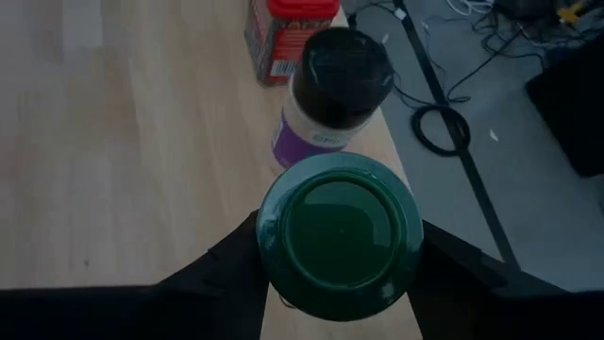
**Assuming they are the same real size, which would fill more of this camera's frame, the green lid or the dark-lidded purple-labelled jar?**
The green lid.

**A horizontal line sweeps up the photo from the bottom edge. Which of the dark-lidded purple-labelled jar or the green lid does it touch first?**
The green lid.

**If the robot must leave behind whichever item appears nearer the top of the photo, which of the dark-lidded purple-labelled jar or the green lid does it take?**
The green lid.

